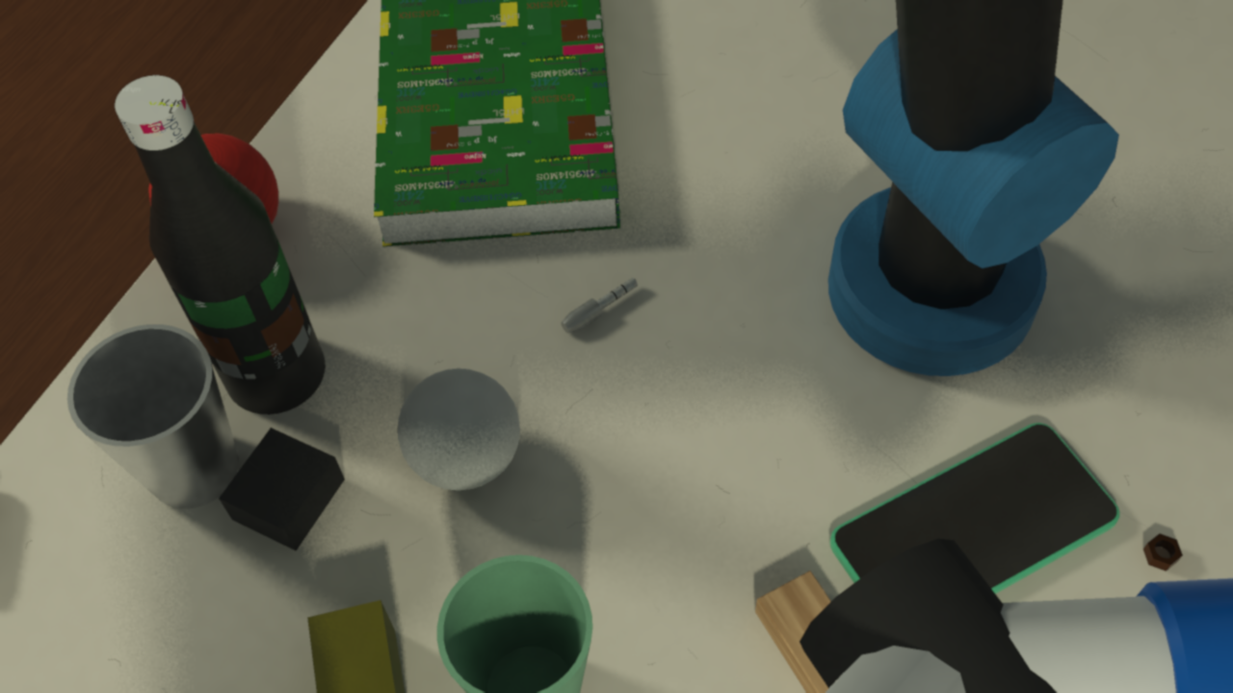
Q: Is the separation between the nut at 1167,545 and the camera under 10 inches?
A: No
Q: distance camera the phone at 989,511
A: 28.3 inches
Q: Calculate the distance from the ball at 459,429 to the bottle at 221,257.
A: 5.8 inches
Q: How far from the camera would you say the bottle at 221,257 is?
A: 25.8 inches
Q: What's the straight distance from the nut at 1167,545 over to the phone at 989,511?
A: 3.7 inches
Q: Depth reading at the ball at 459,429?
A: 27.3 inches
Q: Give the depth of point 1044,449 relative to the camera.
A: 29.0 inches
